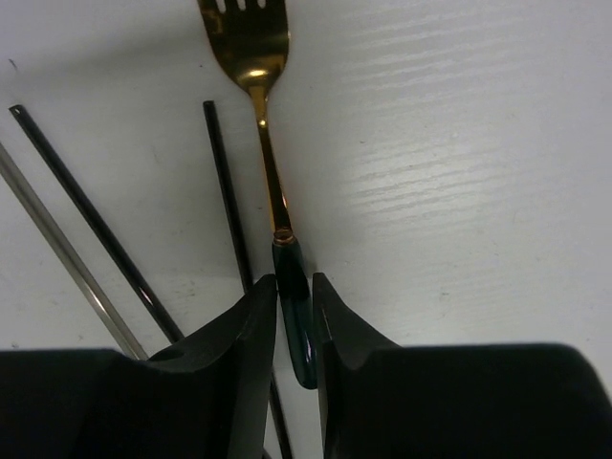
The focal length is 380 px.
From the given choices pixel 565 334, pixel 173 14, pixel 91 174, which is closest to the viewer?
pixel 173 14

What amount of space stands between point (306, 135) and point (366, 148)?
0.069 feet

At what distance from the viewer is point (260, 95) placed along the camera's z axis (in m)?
0.117

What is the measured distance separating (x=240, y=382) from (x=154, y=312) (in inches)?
4.38

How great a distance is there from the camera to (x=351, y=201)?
0.139 m

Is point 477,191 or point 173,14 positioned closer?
point 173,14

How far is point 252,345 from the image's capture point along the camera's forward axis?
8.5 cm

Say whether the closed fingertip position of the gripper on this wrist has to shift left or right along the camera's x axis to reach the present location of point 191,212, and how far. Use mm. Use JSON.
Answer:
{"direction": "left", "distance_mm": 38}

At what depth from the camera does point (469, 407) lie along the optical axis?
3.0 cm

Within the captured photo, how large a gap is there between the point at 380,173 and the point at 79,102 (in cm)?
10.1

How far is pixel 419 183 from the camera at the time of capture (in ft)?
0.444

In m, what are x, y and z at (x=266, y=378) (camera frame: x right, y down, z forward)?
(-0.011, 0.039, 0.100)

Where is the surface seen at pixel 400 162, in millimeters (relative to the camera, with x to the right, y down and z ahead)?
(32, -24, 131)

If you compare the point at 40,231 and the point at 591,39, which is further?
the point at 40,231

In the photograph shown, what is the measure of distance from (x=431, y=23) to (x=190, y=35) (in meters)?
0.070

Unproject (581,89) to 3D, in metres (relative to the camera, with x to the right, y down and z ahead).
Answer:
(0.088, -0.046, 0.119)

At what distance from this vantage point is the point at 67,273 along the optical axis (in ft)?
0.505

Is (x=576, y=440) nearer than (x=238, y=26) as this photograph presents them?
Yes

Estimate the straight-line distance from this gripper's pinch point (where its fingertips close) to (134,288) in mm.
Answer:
68

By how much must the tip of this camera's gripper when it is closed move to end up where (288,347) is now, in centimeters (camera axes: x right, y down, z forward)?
(-0.4, 3.5, 2.7)

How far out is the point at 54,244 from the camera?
146mm

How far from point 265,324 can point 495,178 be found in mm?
96

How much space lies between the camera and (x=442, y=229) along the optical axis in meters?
0.146

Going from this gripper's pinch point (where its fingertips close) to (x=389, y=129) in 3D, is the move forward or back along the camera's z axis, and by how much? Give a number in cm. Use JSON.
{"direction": "back", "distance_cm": 2.4}

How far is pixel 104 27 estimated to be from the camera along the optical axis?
10.7 cm

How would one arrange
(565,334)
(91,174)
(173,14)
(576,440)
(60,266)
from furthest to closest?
1. (565,334)
2. (60,266)
3. (91,174)
4. (173,14)
5. (576,440)

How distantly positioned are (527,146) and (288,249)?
9.1cm
